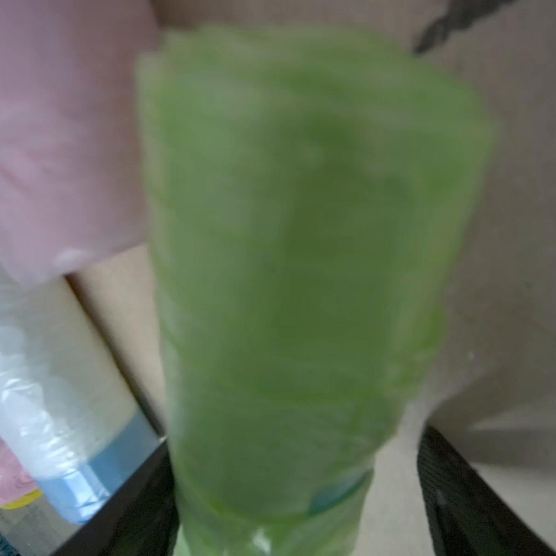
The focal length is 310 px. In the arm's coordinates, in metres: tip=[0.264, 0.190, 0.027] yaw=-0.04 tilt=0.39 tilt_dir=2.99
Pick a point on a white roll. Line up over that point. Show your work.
White roll: at (23, 350)
Where the gripper would land: (325, 407)
Gap right in the image ≈ -0.102 m
Gap up in the image ≈ 0.018 m
Image right, in the arm's axes = (cos(yaw), sin(yaw)) = (cos(-0.04), sin(-0.04)) = (0.999, -0.040)
Image up, in the arm's axes = (-sin(yaw), cos(yaw)) = (0.040, 0.999)
Move = gap right · image right + gap up · image up = -0.102 · (0.999, -0.040) + 0.018 · (0.040, 0.999) = (-0.101, 0.022) m
New position = tip + move = (0.264, 0.190) + (-0.101, 0.022) = (0.163, 0.212) m
Distance to move = √((-0.101)² + 0.022²) = 0.103 m
Lined up before moving (within 0.02 m)? 0.103 ≥ 0.02, so no
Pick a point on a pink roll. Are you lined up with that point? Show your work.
Pink roll: at (5, 82)
Where the gripper would land: (325, 407)
Gap right in the image ≈ -0.044 m
Gap up in the image ≈ 0.091 m
Image right, in the arm's axes = (cos(yaw), sin(yaw)) = (cos(-0.04), sin(-0.04)) = (0.999, -0.040)
Image up, in the arm's axes = (-sin(yaw), cos(yaw)) = (0.040, 0.999)
Move = gap right · image right + gap up · image up = -0.044 · (0.999, -0.040) + 0.091 · (0.040, 0.999) = (-0.040, 0.093) m
New position = tip + move = (0.264, 0.190) + (-0.040, 0.093) = (0.224, 0.283) m
Distance to move = √((-0.040)² + 0.093²) = 0.101 m
Lined up (within 0.02 m)? 0.101 ≥ 0.02, so no
